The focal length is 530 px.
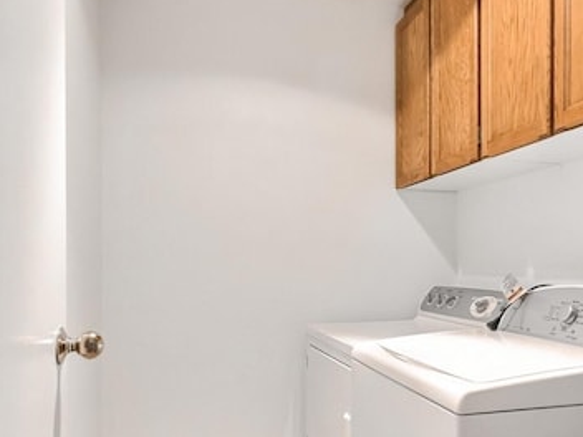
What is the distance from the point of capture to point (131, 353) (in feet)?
7.57

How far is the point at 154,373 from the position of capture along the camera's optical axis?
2.31 m

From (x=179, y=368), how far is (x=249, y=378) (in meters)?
0.30

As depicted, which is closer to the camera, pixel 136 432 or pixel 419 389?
pixel 419 389

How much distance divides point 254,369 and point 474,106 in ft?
4.75

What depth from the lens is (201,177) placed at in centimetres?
243

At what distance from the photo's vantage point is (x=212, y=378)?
2.35 m

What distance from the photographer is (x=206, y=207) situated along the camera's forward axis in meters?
2.42

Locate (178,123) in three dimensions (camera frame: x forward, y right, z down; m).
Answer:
(2.44, -0.48, -0.40)

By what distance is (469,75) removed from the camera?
186 cm

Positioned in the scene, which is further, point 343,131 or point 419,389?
point 343,131

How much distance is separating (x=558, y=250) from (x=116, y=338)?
181 centimetres

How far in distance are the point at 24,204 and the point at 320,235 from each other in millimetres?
1705

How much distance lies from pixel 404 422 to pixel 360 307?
1.30m

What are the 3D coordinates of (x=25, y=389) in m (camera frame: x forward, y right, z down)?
(0.87, -0.41, 0.27)

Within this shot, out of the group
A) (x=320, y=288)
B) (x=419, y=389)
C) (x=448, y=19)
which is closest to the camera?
(x=419, y=389)

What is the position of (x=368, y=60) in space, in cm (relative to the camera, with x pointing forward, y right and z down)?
(258, 38, -75)

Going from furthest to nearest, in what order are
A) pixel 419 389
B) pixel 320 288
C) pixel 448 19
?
pixel 320 288, pixel 448 19, pixel 419 389

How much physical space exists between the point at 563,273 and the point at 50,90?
166 cm

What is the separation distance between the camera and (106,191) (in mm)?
2359

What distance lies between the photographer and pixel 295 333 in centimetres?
241

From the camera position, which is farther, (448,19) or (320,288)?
(320,288)

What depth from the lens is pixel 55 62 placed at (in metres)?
1.18
